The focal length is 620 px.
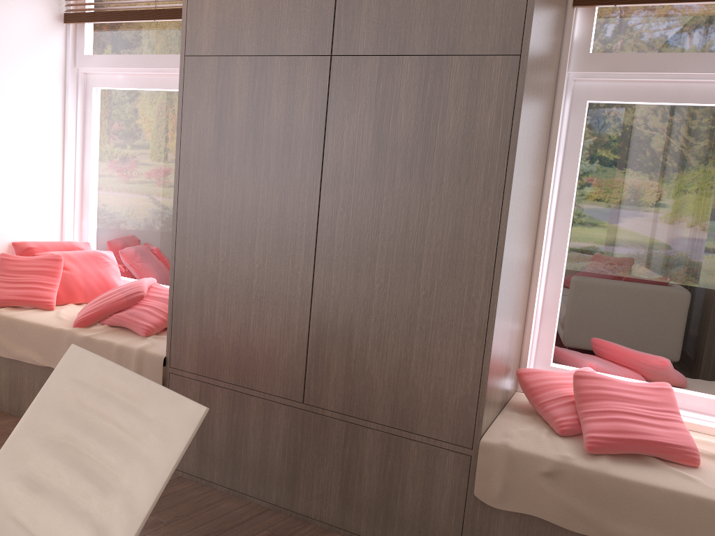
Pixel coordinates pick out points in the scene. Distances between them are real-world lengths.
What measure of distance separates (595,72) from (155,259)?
2.55 m

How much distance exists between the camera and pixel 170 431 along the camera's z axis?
1594 millimetres

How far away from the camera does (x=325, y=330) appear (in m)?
2.35

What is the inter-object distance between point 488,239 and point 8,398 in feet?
8.68

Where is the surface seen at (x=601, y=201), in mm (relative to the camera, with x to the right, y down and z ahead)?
(1008, -275, 2557)

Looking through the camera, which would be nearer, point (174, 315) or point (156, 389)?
point (156, 389)

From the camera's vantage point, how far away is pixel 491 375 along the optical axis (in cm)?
214

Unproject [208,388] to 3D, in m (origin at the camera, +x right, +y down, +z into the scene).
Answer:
(-0.63, 0.51, 2.63)

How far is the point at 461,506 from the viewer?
218cm

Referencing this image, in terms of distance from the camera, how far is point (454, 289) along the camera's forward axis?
2.12 metres

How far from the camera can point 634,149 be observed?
8.16ft

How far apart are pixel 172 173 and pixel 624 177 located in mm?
2370

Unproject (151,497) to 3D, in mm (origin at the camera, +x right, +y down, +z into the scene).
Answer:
(-498, 557, 1500)

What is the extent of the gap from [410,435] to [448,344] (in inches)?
14.8

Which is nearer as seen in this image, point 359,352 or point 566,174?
point 359,352

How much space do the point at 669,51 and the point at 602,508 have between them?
5.52 ft

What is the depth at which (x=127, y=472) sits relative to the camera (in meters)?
1.62

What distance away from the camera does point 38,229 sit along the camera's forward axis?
11.9 ft

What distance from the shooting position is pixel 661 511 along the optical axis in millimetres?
1878

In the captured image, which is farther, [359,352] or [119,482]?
[359,352]

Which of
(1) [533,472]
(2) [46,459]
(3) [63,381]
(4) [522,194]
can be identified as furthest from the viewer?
(4) [522,194]

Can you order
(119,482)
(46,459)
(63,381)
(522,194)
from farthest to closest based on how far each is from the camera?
1. (522,194)
2. (63,381)
3. (46,459)
4. (119,482)

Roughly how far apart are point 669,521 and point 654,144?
1404 mm
